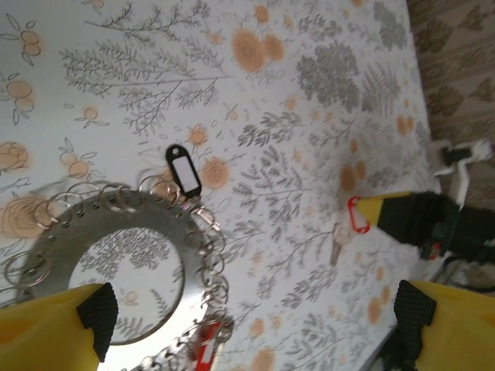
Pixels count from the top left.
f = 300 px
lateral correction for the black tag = Left 61 millimetres.
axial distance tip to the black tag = 172 millimetres.
